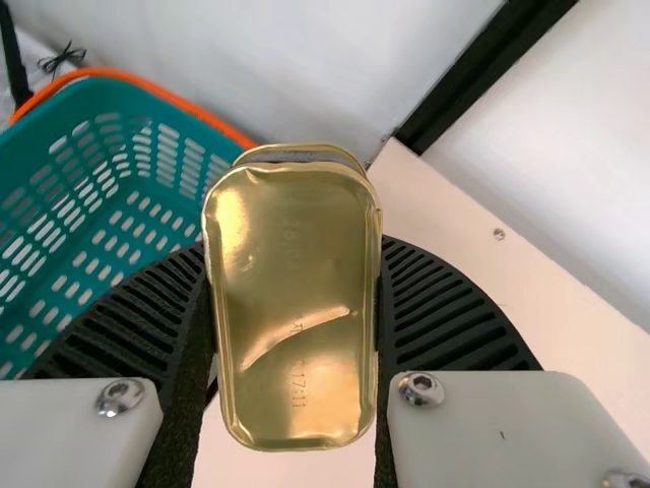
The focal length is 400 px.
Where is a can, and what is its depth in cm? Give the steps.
Position in the image: (296, 316)
Opposite edges: (214, 301), (375, 292)
Apparent span = sqrt((375 - 214)^2 + (301 - 292)^2) = 161 px
Real span: about 4.5 cm
Depth = focal length * real span / apparent span = 400 * 4.5 / 161 = 11.2 cm
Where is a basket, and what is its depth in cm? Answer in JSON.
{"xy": [113, 214], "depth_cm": 53.1}
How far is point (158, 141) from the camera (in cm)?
47.7
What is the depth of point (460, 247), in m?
0.43
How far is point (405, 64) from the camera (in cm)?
42.6
